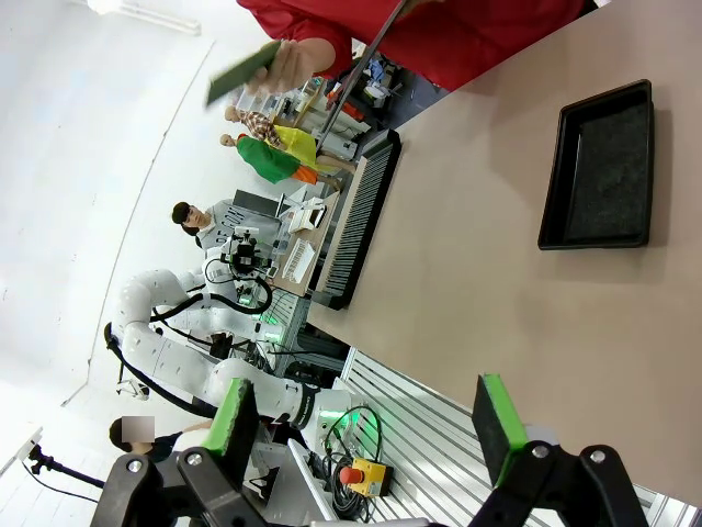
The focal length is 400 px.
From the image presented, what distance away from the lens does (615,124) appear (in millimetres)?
352

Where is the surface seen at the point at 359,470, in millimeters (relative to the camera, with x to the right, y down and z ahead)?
(14, 426, 780)

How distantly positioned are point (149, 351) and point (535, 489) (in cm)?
99.7

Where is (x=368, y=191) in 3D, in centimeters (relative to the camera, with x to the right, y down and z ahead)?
(4.1, -21.5, 104.1)

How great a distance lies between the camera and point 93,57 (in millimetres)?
4022

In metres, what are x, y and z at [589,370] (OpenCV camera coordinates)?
(0.221, 0.092, 0.316)

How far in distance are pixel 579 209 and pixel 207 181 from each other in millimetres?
5332

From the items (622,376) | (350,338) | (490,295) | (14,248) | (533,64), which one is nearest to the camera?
(622,376)

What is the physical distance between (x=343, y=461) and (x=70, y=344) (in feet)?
17.47

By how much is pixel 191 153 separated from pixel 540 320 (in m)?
5.38

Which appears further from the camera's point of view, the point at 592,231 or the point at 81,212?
the point at 81,212

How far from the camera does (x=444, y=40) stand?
2.183 ft

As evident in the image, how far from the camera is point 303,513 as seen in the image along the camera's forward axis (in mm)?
977

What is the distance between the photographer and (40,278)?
4.20 meters

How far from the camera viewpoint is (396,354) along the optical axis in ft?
2.19

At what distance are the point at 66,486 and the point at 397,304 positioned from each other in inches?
140.96

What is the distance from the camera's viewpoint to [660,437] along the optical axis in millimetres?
223

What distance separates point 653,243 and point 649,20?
0.991 feet

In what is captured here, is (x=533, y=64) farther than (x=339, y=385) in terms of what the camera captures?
No

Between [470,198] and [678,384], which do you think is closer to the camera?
[678,384]

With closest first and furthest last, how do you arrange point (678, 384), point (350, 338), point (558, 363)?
point (678, 384)
point (558, 363)
point (350, 338)

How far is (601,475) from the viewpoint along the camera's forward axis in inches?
3.17

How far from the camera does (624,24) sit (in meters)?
0.36
